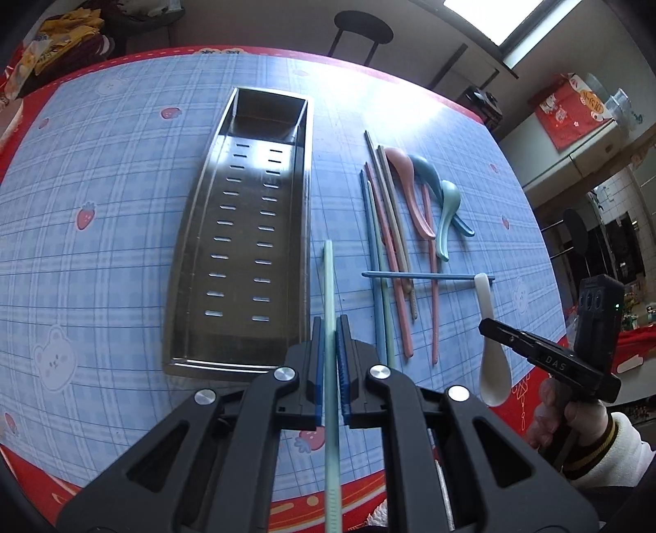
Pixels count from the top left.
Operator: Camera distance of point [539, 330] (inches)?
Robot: Depth: 13.1 inches.
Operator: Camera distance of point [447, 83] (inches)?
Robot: Depth: 43.7 inches.
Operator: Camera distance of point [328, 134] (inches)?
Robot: Depth: 11.5 inches.
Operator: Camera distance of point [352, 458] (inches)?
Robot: Depth: 6.8 inches.
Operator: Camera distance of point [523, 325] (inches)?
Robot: Depth: 12.3 inches.
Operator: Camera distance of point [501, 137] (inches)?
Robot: Depth: 59.5 inches.
